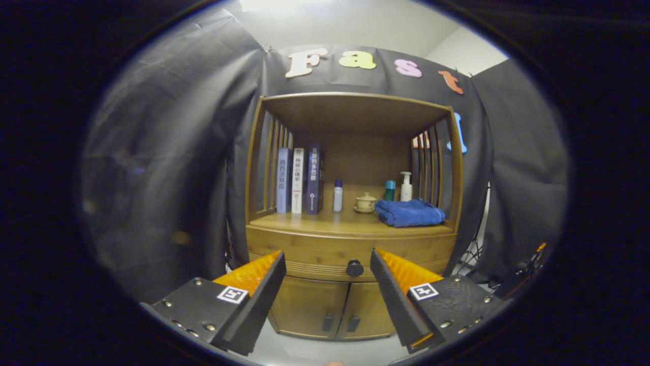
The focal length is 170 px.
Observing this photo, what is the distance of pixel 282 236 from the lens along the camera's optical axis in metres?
0.361

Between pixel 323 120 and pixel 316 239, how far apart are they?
45.7cm

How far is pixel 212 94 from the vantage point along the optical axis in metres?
0.447

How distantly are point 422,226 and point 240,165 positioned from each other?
2.659 ft

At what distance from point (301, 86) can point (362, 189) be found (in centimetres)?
75.0

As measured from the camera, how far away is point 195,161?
468 mm

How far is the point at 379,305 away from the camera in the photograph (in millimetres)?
354

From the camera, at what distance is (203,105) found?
1.402 ft

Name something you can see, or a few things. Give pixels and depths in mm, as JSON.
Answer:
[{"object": "folded blue towel", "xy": [411, 213], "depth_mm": 403}, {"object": "lidded cup", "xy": [365, 202], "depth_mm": 607}, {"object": "worktop", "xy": [315, 222], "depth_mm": 443}, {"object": "cabinet", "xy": [351, 239], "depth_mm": 349}, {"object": "drawer", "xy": [315, 254], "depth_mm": 358}, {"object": "teal container", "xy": [389, 189], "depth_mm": 623}]

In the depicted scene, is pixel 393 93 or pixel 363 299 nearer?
pixel 363 299

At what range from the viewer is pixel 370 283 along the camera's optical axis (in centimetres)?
35.2

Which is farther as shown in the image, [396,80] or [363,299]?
[396,80]

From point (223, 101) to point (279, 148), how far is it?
0.418 metres

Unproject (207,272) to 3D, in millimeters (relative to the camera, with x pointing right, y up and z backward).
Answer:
(-603, -478, -563)

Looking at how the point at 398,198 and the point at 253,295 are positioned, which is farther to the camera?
the point at 398,198

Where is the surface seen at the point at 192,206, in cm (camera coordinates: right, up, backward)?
(-53.5, -7.5, -49.3)

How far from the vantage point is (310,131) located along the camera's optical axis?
678 millimetres

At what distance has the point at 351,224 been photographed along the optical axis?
17.49 inches
